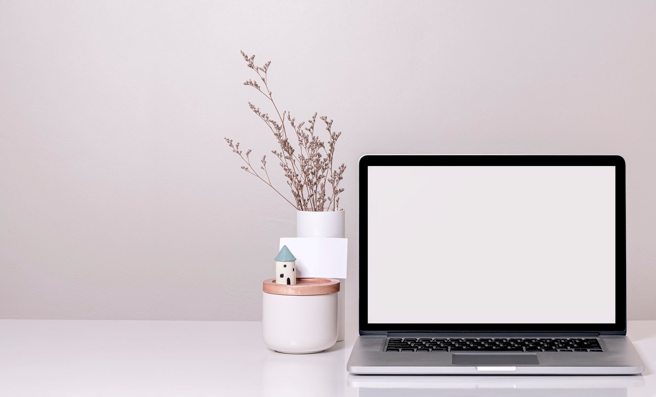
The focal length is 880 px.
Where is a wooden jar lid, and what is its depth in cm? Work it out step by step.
Position in the image: (302, 287)
Endpoints: (262, 288), (338, 286)
Apparent size = √((338 − 262)² + (288 − 286)²) = 76 px
Physical size ≈ 10.1 cm
Distance = focal length × physical size / apparent size = 880 × 10.1 / 76 = 116.9 cm
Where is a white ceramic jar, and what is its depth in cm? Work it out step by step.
Position in the image: (300, 315)
Endpoints: (262, 333), (336, 298)
Apparent size = √((336 − 262)² + (333 − 298)²) = 82 px
Physical size ≈ 10.8 cm
Distance = focal length × physical size / apparent size = 880 × 10.8 / 82 = 115.9 cm
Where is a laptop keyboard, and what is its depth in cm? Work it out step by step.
Position in the image: (491, 344)
Endpoints: (387, 344), (599, 346)
Apparent size = √((599 − 387)² + (346 − 344)²) = 212 px
Physical size ≈ 27.1 cm
Distance = focal length × physical size / apparent size = 880 × 27.1 / 212 = 112.5 cm
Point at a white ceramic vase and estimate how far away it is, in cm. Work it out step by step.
Position in the image: (325, 230)
Endpoints: (317, 212), (343, 339)
Apparent size = √((343 − 317)² + (339 − 212)²) = 130 px
Physical size ≈ 18.1 cm
Distance = focal length × physical size / apparent size = 880 × 18.1 / 130 = 122.5 cm
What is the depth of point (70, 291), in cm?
149.3
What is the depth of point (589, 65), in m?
1.410
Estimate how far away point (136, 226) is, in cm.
147.8
